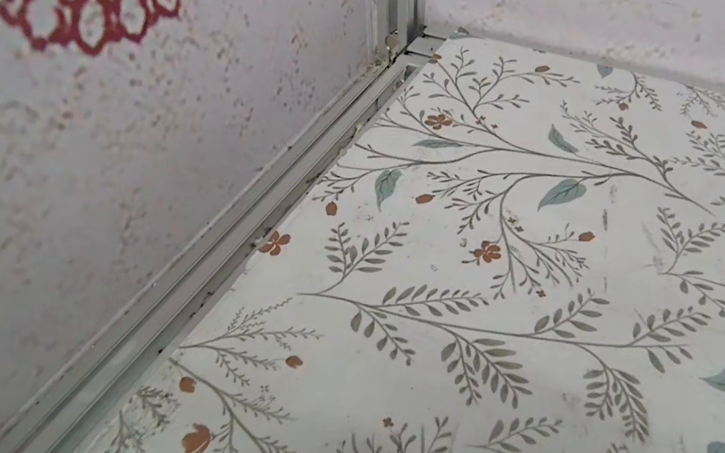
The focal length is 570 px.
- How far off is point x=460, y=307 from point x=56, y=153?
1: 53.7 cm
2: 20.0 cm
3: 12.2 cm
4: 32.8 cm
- 2
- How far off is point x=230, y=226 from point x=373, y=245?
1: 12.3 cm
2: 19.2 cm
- 1
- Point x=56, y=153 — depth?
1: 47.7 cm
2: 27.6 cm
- 2
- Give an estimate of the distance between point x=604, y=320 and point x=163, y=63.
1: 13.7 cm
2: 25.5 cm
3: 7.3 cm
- 2
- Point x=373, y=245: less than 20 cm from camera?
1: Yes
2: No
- 2
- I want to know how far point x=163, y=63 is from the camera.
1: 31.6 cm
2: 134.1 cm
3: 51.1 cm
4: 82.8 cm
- 1
